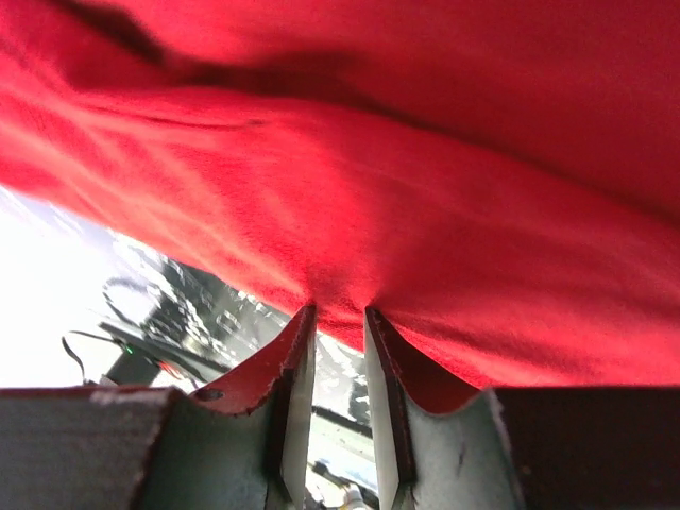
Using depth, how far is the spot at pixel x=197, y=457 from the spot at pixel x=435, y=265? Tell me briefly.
Just about 3.2 inches.
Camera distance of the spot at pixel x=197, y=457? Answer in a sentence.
It's 1.8 inches away.
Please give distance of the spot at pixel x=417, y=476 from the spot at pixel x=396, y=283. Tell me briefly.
Straight line: 2.7 inches.
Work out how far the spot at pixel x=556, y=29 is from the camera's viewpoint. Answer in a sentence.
It's roughly 2.4 inches from the lens.
